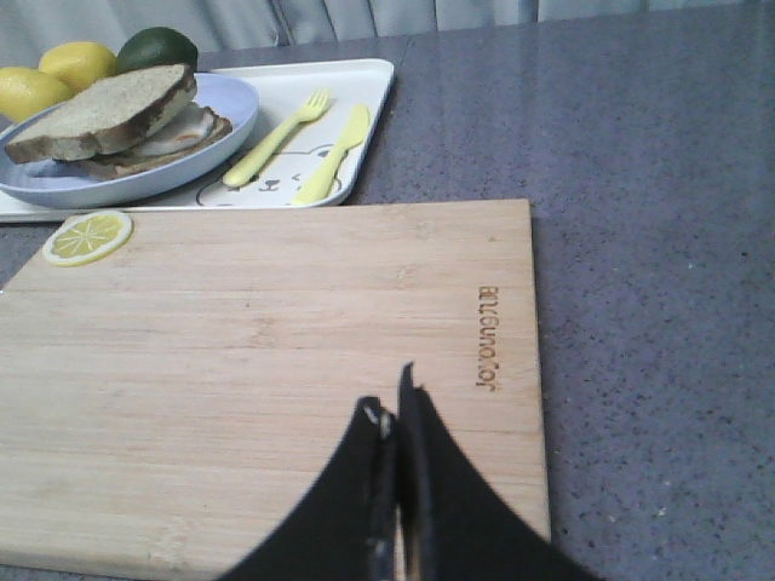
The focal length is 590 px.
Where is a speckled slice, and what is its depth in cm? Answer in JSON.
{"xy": [102, 113], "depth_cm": 45.4}
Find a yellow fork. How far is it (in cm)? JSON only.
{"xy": [275, 138], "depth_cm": 49.6}
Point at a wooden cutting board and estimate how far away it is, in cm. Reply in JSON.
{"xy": [268, 328], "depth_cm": 31.6}
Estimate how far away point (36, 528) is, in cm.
24.6
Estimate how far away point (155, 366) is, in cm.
30.6
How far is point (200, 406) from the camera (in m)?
0.282
